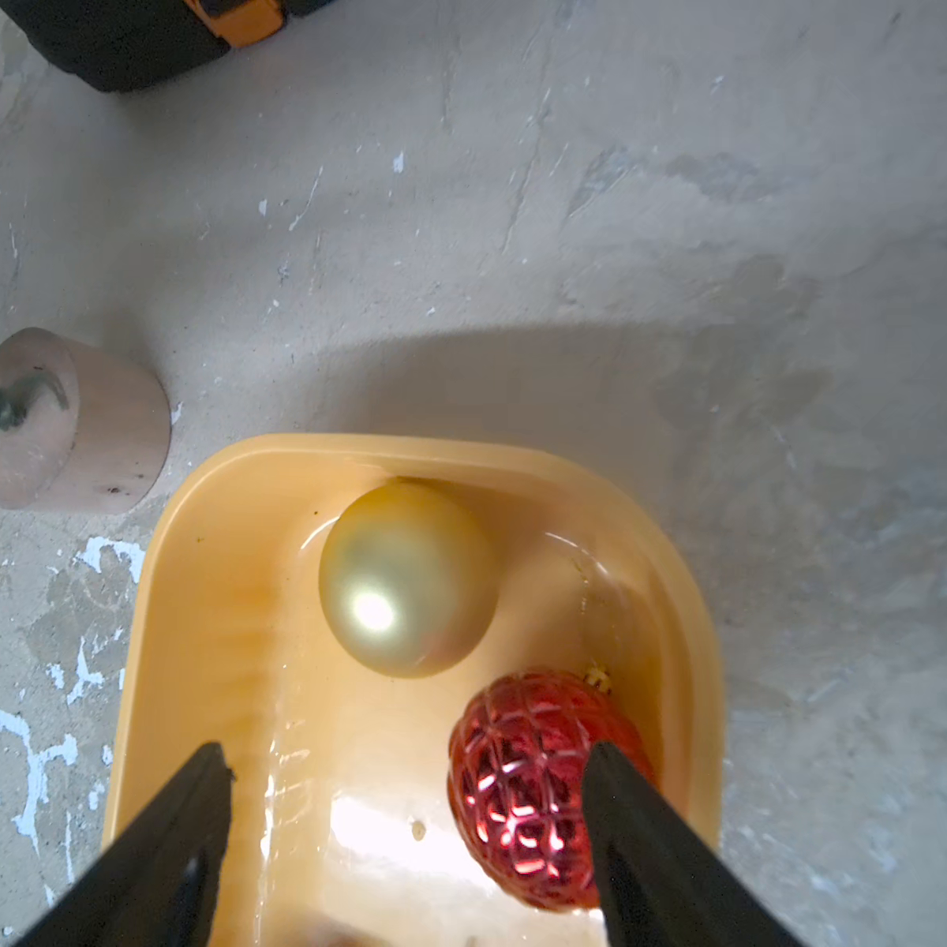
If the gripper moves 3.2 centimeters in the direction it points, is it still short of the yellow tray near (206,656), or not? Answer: yes
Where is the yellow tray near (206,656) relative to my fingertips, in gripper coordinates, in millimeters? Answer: left by 69; down by 46; forward by 74
